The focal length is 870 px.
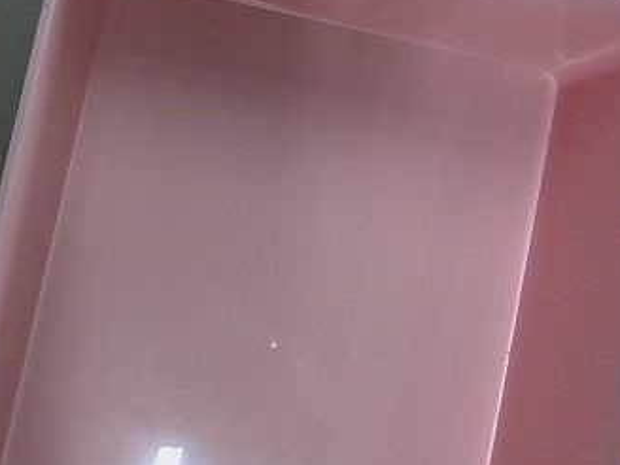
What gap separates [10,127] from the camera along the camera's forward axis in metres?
0.39

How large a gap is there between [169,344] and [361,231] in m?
0.10

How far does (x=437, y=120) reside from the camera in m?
0.43

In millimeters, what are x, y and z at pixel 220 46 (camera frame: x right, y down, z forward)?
(-42, -88, 407)

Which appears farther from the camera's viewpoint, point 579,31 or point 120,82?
point 120,82

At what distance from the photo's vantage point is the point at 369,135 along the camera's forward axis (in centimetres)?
42.1

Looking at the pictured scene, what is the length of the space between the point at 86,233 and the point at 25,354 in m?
0.06

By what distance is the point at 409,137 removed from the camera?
424mm

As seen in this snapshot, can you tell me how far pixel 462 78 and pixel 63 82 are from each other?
19.3 cm

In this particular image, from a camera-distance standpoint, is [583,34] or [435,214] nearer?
[583,34]

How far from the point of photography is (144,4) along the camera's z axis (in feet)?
1.31

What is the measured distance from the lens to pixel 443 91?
427mm

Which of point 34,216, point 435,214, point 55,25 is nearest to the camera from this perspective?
point 55,25

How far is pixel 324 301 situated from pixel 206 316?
56mm

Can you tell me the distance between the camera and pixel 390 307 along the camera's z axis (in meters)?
0.42

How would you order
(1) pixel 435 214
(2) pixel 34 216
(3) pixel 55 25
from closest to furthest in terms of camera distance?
(3) pixel 55 25, (2) pixel 34 216, (1) pixel 435 214

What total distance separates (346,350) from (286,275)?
4.6 cm

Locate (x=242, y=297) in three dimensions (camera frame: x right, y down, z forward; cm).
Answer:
(-3.2, 3.0, 41.3)

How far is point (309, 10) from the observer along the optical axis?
40.6 cm

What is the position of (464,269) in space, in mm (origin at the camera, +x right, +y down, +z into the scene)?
(73, 17, 431)

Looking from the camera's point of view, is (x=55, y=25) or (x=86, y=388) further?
(x=86, y=388)

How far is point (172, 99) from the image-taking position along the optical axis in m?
0.40

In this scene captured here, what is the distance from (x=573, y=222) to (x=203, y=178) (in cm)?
16.8
